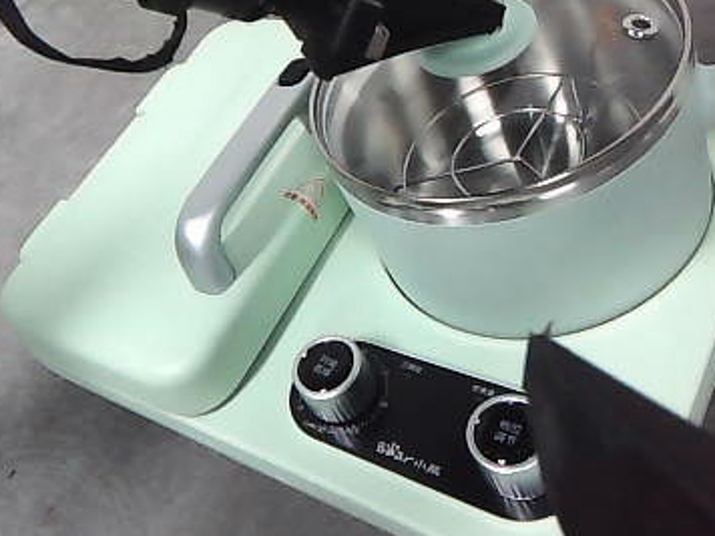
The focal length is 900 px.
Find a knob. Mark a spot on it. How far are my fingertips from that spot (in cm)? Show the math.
Where the fingertips would meet: at (250, 368), depth ~ 12.3 cm
Knob: at (336, 380), depth ~ 39.2 cm
Ahead = object depth - fingertip depth = 39.2 - 12.3 = 26.9 cm
Right of the fingertips ~ 3.9 cm
Down from the fingertips ~ 7.0 cm
Straight-line distance = sqrt(ahead**2 + right**2 + down**2) = sqrt(26.9**2 + 3.9**2 + 7.0**2) = 28.1 cm
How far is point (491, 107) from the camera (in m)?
0.373
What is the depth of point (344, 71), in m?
0.338
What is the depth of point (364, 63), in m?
0.337
